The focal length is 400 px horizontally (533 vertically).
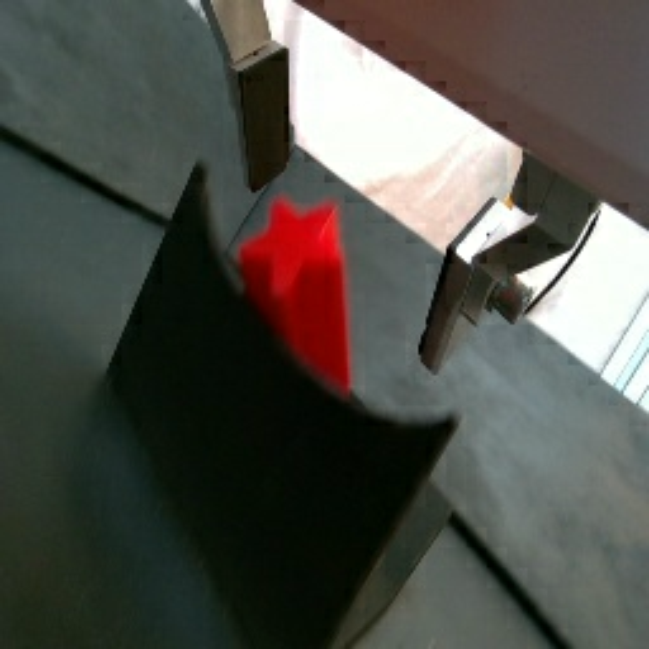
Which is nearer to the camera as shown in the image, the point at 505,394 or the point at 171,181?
the point at 505,394

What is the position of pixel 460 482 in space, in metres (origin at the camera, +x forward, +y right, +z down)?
(0.309, 0.112, 0.091)

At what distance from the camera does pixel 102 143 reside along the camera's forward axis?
1.102 feet

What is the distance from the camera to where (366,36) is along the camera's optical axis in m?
0.090

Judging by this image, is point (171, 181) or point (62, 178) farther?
point (171, 181)

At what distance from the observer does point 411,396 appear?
35.3cm

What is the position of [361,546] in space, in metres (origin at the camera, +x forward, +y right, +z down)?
(0.101, 0.011, 0.042)

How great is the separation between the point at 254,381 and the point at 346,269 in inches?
12.99

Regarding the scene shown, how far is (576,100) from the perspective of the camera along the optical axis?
0.226ft

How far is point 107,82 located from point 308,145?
36.5 cm

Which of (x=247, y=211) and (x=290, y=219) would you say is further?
(x=247, y=211)

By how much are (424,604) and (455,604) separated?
0.098 feet

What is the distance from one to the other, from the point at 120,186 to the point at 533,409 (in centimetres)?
39.4

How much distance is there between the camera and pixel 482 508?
11.77 inches

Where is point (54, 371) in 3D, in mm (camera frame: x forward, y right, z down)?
(143, -95, 12)

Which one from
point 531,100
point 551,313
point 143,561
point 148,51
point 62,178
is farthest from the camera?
point 551,313

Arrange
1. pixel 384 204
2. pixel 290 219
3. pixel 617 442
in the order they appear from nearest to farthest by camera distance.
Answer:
1. pixel 290 219
2. pixel 617 442
3. pixel 384 204

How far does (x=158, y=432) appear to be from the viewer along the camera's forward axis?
0.476 feet

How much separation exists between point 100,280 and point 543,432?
1.140 feet

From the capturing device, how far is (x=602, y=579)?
27.3cm

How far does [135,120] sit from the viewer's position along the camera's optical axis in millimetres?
366

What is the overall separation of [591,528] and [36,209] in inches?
16.21

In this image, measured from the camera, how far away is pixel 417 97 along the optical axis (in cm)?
59.1
